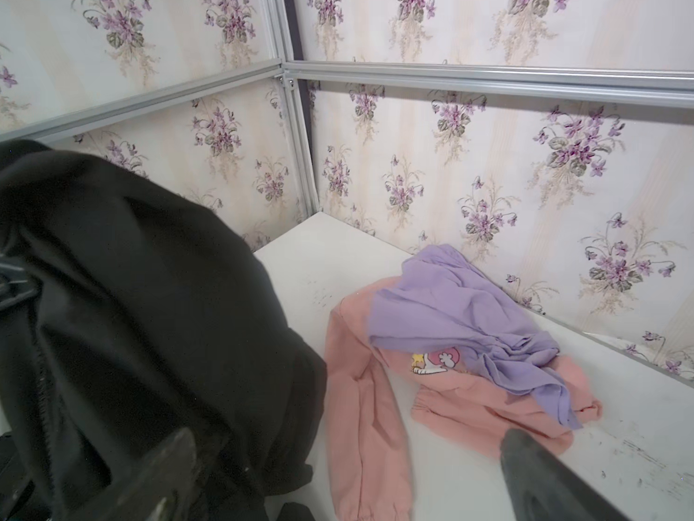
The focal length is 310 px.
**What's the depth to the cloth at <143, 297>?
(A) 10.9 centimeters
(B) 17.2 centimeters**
B

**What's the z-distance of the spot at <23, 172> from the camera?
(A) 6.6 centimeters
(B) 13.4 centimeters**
B

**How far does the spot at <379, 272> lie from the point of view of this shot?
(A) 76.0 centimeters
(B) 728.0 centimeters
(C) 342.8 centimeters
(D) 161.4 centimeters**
A

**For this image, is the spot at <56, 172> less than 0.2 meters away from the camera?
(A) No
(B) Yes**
B

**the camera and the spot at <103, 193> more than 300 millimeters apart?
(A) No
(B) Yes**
A

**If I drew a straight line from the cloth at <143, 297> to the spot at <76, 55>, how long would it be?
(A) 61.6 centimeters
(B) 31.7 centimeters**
A

